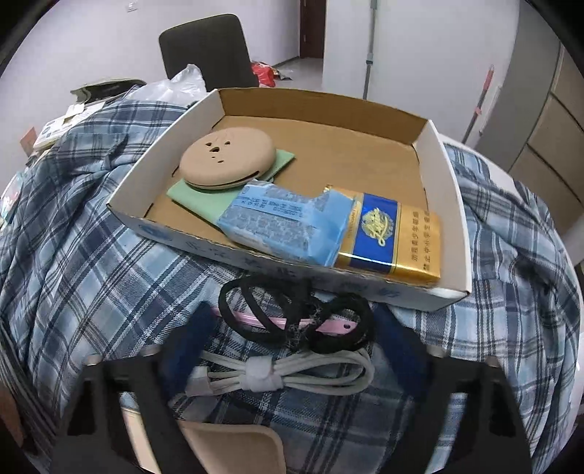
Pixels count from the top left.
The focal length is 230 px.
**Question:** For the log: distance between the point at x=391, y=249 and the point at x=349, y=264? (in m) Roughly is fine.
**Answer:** About 0.03 m.

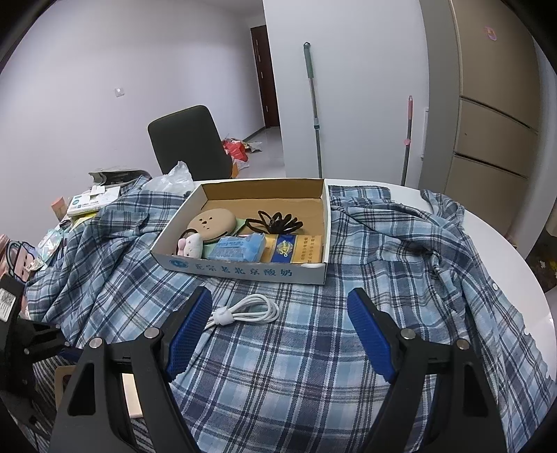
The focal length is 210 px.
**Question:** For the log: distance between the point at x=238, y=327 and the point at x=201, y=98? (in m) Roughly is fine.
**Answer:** About 2.74 m.

